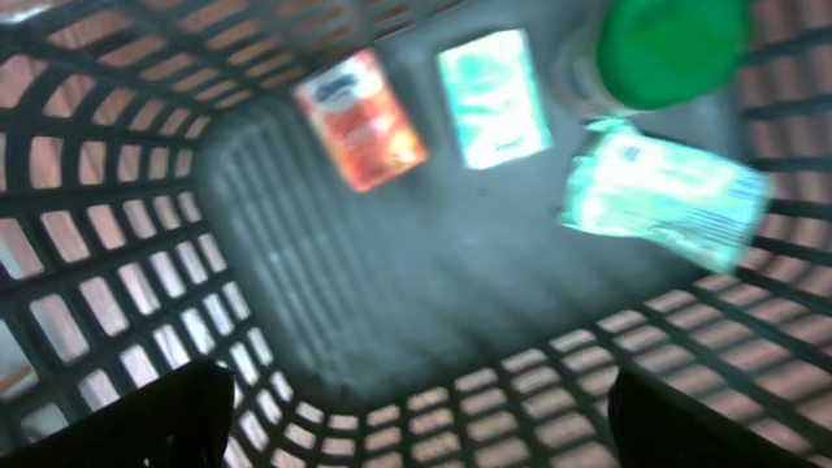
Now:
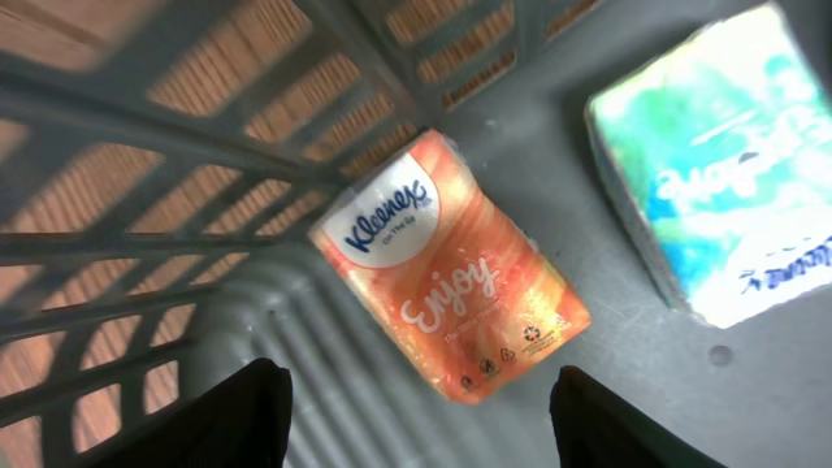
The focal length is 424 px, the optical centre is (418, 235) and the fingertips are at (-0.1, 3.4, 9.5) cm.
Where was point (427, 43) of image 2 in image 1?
[376, 7]
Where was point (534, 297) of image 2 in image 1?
[401, 141]
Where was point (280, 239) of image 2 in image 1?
[267, 92]
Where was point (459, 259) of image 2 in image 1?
[368, 116]
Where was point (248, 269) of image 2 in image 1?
[243, 107]
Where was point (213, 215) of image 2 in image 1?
[246, 60]
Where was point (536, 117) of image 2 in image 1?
[420, 55]
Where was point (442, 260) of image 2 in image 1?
[360, 115]
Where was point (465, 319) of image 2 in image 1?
[366, 146]
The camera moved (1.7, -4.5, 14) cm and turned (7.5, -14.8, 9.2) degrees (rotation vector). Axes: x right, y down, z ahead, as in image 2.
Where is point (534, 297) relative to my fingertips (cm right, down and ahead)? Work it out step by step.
Match in image 1: (401, 141)
Lens distortion: small
Corrected for the turn = (401, 141) rotated by (-7.5, 14.8, -9.2) degrees = (500, 192)
Disparity in y = 192 - 297 = -105 px
Pixels from centre = 192 - 235 = -43 px
Depth = (focal length * move down - pixels from centre * move ahead) / disparity = (424 * (-4.5) - (-43) * 14) / (-105) = (-1908 - (-602)) / (-105) = -1306 / (-105) = 12.4 cm
Right of the camera = (x - centre x) * depth / focal length = (534 - 418) * 12.4 / 424 = 3.4 cm
Down from the camera = (y - centre y) * depth / focal length = (297 - 235) * 12.4 / 424 = 1.8 cm
From the fingertips = (right, down, depth) - fingertips = (3.4, 1.8, 12.4) - (-0.1, 3.4, 9.5) = (3.5, -1.6, 2.9) cm
Between the fingers? no
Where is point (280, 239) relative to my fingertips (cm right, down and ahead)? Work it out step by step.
Match in image 1: (267, 92)
Lens distortion: small
Corrected for the turn = (267, 92) rotated by (-7.5, 14.8, -9.2) degrees = (370, 173)
Disparity in x = 370 - 280 = 90 px
Pixels from centre = 370 - 418 = -48 px
Depth = (focal length * move right - pixels from centre * move ahead) / disparity = (424 * 1.7 - (-48) * 14) / 90 = (720.8 - (-672)) / 90 = 1392.8 / 90 = 15.5 cm
Right of the camera = (x - centre x) * depth / focal length = (280 - 418) * 15.5 / 424 = -5.0 cm
Down from the camera = (y - centre y) * depth / focal length = (239 - 235) * 15.5 / 424 = 0.1 cm
From the fingertips = (right, down, depth) - fingertips = (-5.0, 0.1, 15.5) - (-0.1, 3.4, 9.5) = (-4.9, -3.3, 6.0) cm
Between the fingers? no
